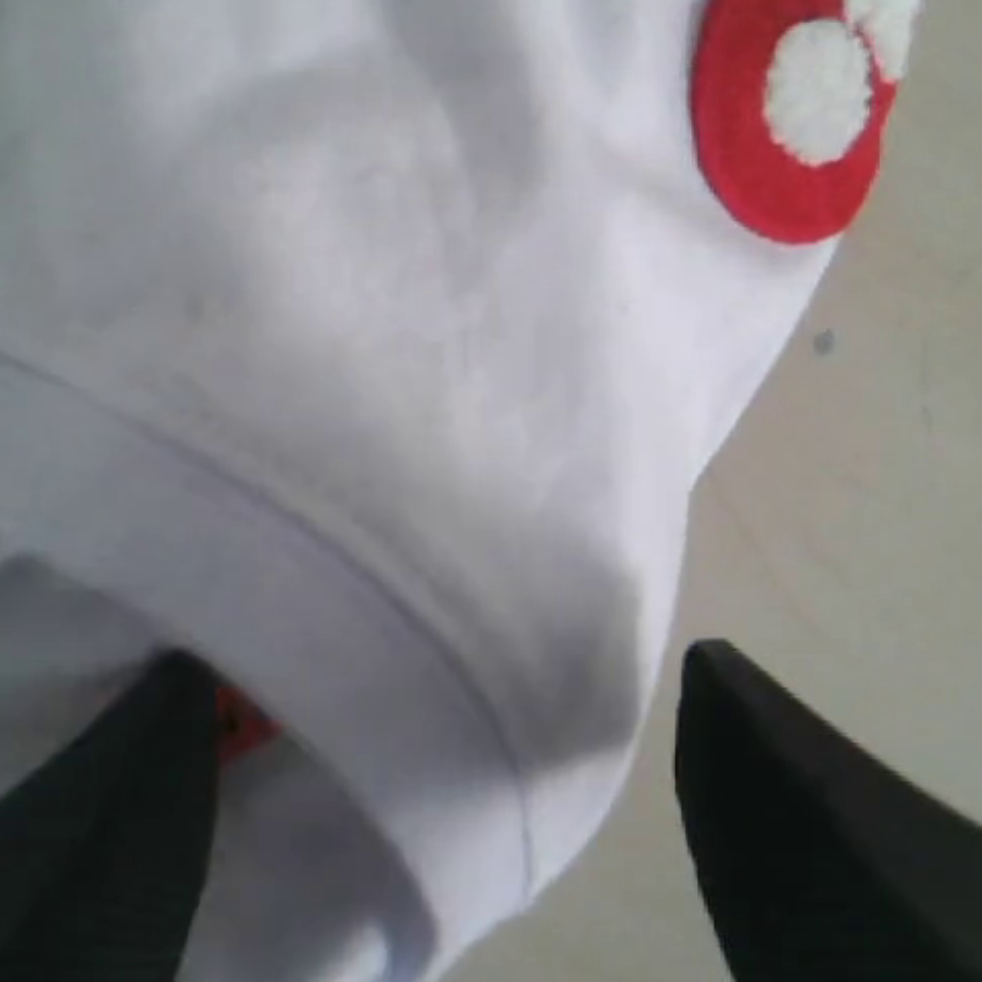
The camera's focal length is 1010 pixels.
The side-to-side move that centers the gripper on the white cloth seen at (305, 342) is 1.8 cm left.
Judging by the wrist camera, the tool tip reaches alignment with the white cloth seen at (305, 342) by moving up.
To be level with the white cloth seen at (305, 342), the gripper must still advance 0.8 cm.
